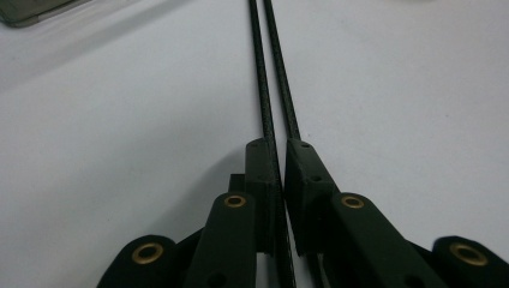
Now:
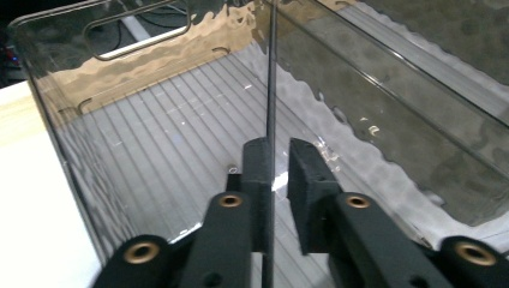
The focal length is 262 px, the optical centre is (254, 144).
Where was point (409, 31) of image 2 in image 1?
out of view
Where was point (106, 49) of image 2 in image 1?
out of view
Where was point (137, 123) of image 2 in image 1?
out of view
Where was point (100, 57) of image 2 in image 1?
out of view
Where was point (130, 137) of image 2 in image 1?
out of view
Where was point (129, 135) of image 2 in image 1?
out of view
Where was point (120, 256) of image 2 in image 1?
on the gripper
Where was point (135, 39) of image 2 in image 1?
out of view
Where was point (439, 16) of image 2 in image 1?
out of view
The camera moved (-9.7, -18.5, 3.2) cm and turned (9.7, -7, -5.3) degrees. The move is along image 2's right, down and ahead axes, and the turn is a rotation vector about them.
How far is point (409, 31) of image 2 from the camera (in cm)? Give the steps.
Same point in image 1: out of view, so can't triangulate
Depth by eye ≈ 29.6 cm
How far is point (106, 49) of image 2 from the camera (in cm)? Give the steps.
Same point in image 1: out of view, so can't triangulate
Depth by eye ≈ 20.8 cm
